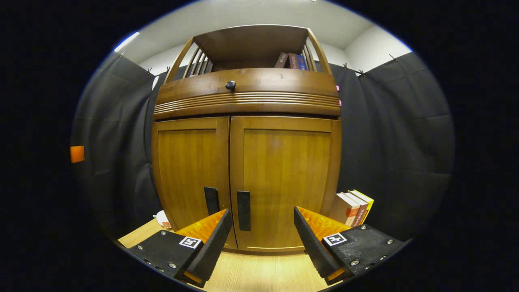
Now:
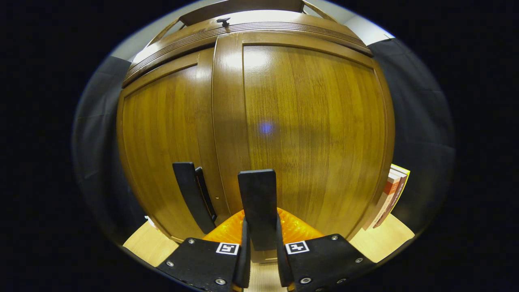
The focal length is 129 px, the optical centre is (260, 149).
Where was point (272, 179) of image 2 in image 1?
[247, 198]
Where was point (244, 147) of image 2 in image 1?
[238, 181]
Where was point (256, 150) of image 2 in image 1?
[243, 183]
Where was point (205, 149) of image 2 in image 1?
[218, 180]
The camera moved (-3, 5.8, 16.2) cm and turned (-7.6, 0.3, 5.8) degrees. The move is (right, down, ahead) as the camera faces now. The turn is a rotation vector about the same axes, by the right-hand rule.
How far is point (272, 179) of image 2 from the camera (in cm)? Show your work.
In image 1: (247, 198)
Lens distortion: too large to triangulate
Estimated depth ~ 11.4 cm
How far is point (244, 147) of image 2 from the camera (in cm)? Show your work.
In image 1: (238, 181)
Lens distortion: too large to triangulate
Estimated depth ~ 16.1 cm
